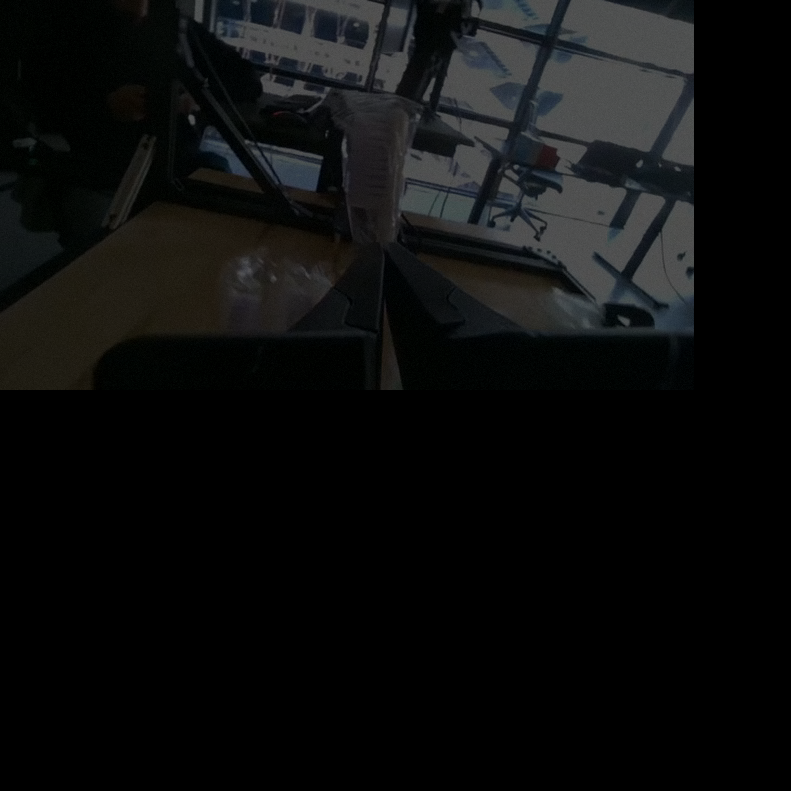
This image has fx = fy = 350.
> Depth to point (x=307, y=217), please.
about 59.3 centimetres
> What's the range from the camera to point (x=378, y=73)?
about 320.9 centimetres
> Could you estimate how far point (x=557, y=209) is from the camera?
about 340.3 centimetres
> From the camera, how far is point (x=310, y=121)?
about 104.4 centimetres
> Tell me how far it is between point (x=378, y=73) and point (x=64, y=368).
about 321.8 centimetres
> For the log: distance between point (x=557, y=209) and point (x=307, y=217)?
about 348.7 centimetres
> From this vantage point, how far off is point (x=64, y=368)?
about 28.2 centimetres
